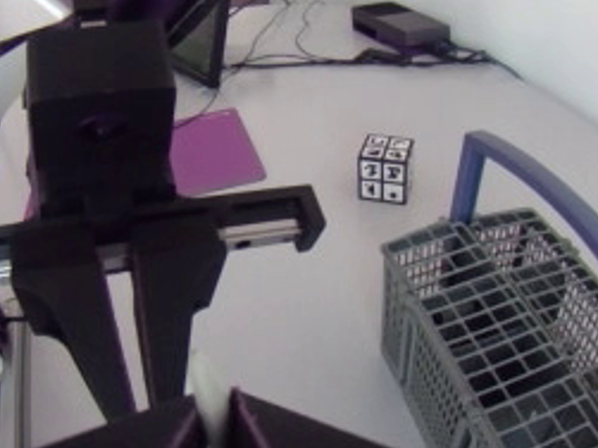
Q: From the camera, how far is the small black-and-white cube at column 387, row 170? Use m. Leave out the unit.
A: 0.643
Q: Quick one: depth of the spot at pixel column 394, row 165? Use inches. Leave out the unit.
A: 25.0
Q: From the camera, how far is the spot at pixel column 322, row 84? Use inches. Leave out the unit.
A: 38.9
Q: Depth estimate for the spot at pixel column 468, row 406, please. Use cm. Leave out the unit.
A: 30.2
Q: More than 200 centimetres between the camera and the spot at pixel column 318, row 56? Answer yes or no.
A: no
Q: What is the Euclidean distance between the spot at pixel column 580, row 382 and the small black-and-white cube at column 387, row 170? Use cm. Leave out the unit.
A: 38.8
